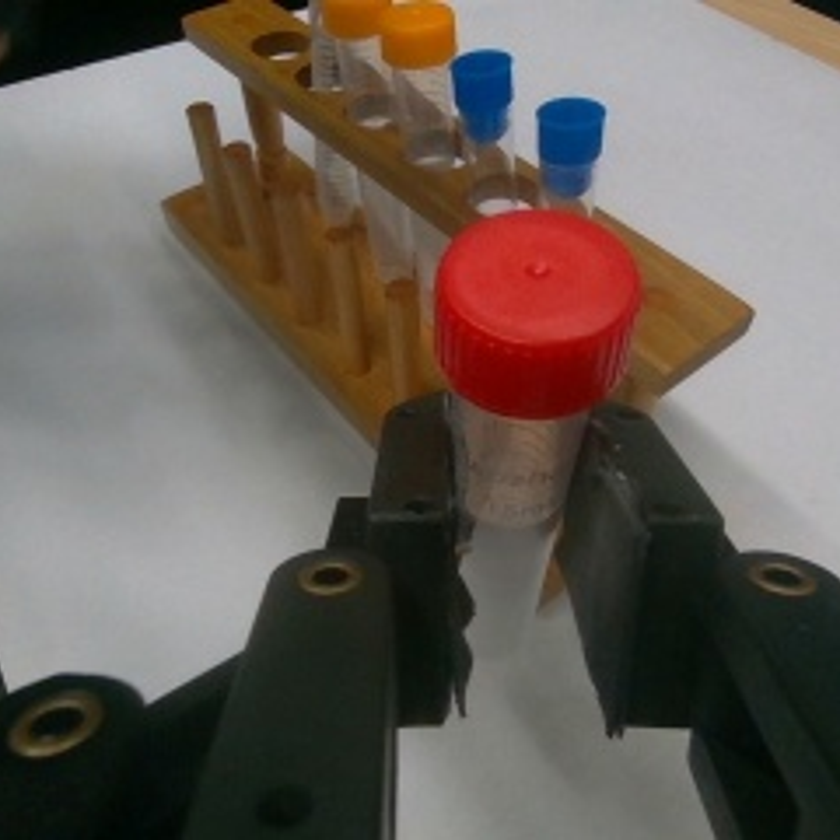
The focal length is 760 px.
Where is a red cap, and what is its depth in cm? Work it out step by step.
Location: (537, 271)
Endpoints: (537, 211), (537, 418)
Size in the image = 418 - 211 = 207 px
True size: about 1.8 cm
Depth = focal length * true size / size in the image = 760 * 1.8 / 207 = 6.6 cm
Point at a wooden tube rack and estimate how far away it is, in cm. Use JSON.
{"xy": [292, 267], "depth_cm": 26.3}
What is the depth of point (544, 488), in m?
0.09
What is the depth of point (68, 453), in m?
0.27
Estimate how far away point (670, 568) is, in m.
0.07
